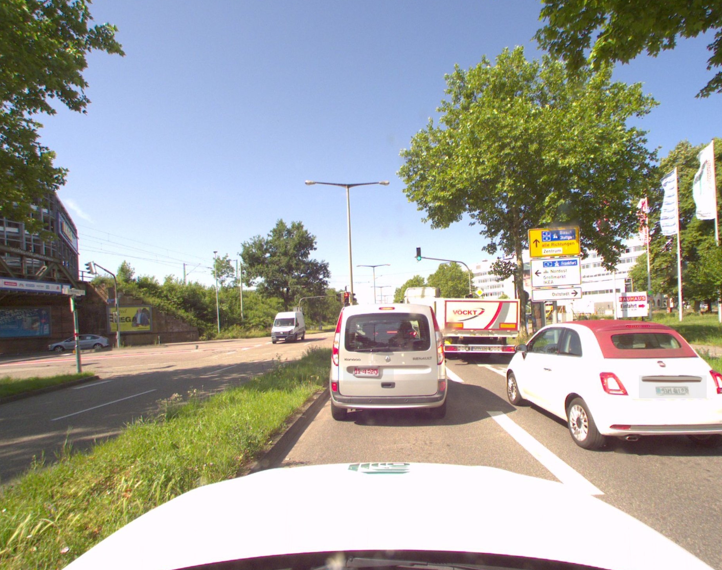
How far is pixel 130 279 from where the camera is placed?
1728 inches

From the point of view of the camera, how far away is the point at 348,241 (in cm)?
2452

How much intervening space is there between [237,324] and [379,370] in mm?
46008

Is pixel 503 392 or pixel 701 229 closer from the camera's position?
pixel 503 392

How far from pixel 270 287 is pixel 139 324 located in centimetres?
3523

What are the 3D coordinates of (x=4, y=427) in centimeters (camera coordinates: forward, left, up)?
(672, 628, -249)

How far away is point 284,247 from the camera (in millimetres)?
71850

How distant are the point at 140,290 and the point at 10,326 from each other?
1105 cm

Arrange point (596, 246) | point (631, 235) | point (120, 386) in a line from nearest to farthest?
point (120, 386), point (631, 235), point (596, 246)

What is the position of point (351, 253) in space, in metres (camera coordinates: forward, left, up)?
(24.46, 0.56, 1.93)

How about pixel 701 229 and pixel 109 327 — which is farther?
pixel 701 229

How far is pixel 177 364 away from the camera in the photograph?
1840 cm

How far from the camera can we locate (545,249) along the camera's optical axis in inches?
602

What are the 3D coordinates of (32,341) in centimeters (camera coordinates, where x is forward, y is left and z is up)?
(3586, 3027, -521)

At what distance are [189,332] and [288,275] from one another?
32373 millimetres

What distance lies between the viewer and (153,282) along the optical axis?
4714 centimetres

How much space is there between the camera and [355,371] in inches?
214

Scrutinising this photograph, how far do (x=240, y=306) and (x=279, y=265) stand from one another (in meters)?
12.6

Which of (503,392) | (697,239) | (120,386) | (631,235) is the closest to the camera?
(503,392)

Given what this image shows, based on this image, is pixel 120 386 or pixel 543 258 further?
pixel 543 258

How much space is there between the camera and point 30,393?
10.4m

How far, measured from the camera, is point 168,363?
19230mm

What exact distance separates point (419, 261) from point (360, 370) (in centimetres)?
1924
